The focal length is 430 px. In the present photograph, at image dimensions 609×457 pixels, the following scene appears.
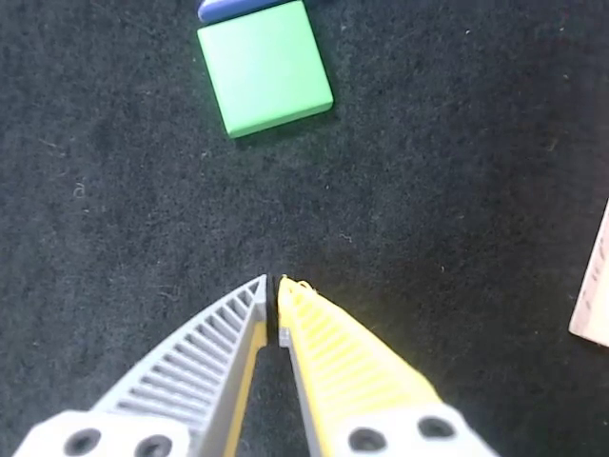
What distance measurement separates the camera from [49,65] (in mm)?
166

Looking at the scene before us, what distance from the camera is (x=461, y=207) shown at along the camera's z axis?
6.09 inches

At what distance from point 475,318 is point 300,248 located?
67mm

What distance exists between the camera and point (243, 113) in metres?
0.15

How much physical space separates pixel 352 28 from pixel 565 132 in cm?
8.6

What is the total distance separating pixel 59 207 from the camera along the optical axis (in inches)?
6.34

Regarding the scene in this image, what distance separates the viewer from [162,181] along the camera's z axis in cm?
16.0

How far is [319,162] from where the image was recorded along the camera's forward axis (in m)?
0.16

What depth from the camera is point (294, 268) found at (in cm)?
15.6

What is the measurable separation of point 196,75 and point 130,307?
89mm

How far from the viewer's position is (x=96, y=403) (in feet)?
0.51

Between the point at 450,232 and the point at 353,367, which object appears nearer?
the point at 353,367

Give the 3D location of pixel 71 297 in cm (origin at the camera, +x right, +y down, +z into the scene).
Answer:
(-8.5, 2.6, 15.8)

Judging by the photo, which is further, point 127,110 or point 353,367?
point 127,110

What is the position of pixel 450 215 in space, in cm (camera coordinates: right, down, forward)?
(5.3, -0.4, 15.5)

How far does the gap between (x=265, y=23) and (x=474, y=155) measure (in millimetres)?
88

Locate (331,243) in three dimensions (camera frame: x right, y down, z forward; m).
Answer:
(0.010, 0.006, 0.156)

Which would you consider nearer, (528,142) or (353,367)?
(353,367)

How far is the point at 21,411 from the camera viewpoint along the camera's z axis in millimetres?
155

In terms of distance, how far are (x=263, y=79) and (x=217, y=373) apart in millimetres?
99

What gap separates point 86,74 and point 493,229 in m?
0.16
